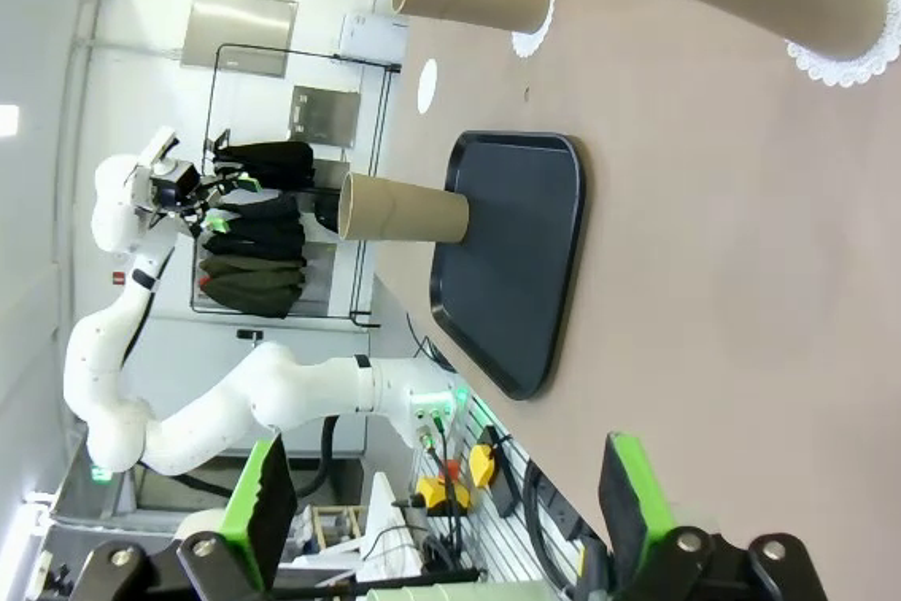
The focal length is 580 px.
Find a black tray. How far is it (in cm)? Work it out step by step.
Location: (498, 286)
Endpoints: (485, 371), (524, 134)
Apparent size = √((524 − 485)² + (371 − 134)²) = 240 px
True size ≈ 26.4 cm
Distance from the camera = focal length × true size ÷ apparent size = 580 × 26.4 ÷ 240 = 63.8 cm
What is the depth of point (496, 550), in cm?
89.5
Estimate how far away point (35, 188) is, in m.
3.03
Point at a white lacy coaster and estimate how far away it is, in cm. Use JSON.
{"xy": [822, 69], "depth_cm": 25.7}
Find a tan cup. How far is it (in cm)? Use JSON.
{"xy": [382, 209], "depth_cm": 68.3}
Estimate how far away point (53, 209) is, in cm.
341.1
